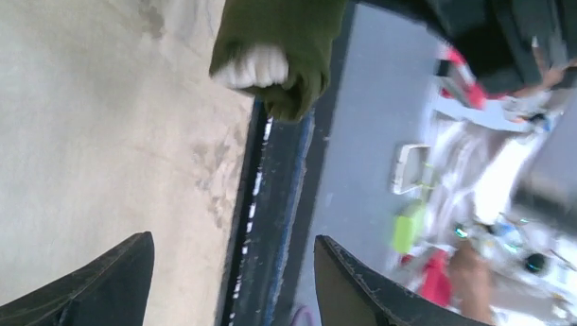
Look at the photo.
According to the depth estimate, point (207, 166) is 27.8 cm from the camera.
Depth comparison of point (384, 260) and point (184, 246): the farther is point (384, 260).
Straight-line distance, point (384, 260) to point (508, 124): 57.7 cm.
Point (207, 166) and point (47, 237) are 11.6 cm apart.
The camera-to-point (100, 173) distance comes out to 20.3 cm.
